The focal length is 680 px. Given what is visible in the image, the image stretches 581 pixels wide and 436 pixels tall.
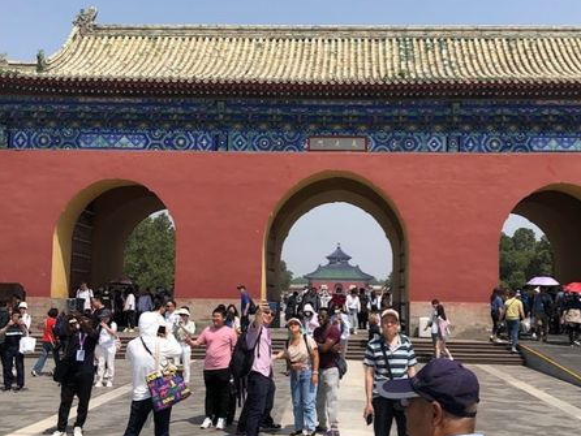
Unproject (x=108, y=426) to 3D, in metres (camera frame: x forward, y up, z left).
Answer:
(7.51, -2.31, 2.01)

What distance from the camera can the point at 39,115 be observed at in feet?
53.8

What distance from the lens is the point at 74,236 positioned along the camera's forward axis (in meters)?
17.6

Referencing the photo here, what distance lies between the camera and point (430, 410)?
1.77 metres

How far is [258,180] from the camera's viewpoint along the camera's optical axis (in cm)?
1622

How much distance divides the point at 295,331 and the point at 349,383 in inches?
184

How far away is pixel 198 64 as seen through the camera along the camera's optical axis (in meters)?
18.0

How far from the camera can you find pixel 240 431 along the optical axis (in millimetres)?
6911

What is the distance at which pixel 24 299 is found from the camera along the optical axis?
1551 cm

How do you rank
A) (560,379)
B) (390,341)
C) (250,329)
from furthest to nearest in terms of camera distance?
1. (560,379)
2. (250,329)
3. (390,341)

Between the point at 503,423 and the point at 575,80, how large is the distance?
9970 mm

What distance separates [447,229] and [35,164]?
32.7 feet

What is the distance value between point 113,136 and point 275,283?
19.3 ft

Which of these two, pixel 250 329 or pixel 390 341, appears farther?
pixel 250 329

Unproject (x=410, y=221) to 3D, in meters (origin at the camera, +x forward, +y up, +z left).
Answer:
(16.08, -0.09, -2.86)

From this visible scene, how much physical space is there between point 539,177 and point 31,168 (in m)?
12.1

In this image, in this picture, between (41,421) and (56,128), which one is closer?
(41,421)

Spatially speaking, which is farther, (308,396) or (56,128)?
(56,128)

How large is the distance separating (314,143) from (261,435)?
33.7 ft

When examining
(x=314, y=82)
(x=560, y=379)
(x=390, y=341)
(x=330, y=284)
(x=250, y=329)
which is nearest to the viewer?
(x=390, y=341)

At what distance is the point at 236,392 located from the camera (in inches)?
296

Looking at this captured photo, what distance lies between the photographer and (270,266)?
58.9 ft

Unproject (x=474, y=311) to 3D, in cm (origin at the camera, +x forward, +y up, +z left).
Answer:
(1571, -217, -427)
